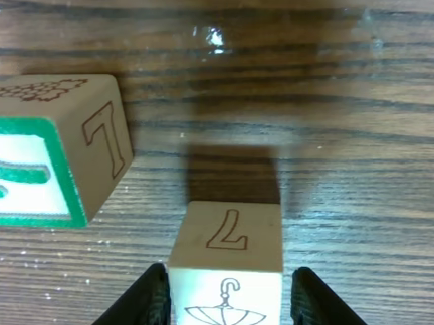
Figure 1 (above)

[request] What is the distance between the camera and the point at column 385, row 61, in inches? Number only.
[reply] 3.1
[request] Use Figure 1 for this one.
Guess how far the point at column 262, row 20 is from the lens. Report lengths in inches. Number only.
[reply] 3.1
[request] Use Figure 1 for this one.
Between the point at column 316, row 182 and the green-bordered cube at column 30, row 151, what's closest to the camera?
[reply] green-bordered cube at column 30, row 151
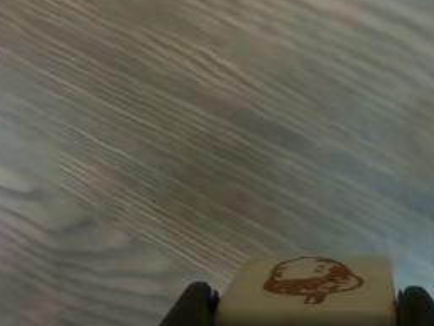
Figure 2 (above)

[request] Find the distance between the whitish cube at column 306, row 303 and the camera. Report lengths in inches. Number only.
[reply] 3.5
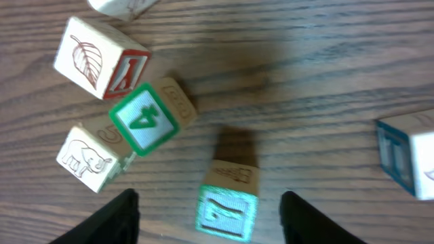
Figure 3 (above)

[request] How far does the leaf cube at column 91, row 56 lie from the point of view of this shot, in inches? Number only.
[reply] 4.1
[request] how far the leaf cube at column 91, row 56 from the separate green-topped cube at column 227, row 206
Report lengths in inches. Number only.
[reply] 3.9
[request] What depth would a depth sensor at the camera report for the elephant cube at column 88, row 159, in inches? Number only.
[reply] 4.7
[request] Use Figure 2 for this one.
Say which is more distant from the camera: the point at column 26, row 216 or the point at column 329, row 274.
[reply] point at column 26, row 216
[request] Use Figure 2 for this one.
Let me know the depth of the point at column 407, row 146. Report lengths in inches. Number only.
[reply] 9.2
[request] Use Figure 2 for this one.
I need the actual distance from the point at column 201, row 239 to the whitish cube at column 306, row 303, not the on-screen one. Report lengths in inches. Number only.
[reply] 8.1
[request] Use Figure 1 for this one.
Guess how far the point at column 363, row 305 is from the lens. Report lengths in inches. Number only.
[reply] 4.9
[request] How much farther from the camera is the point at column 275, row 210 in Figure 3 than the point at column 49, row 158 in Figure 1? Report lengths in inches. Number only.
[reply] 2.6
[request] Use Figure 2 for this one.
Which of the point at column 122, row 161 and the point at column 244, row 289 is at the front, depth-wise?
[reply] point at column 244, row 289
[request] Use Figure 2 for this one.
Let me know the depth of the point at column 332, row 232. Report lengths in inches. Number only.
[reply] 10.1
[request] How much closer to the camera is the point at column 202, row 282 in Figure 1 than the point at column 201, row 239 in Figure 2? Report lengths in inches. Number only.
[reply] 8.2
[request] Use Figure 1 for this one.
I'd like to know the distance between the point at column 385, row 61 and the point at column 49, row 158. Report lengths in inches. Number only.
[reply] 3.2
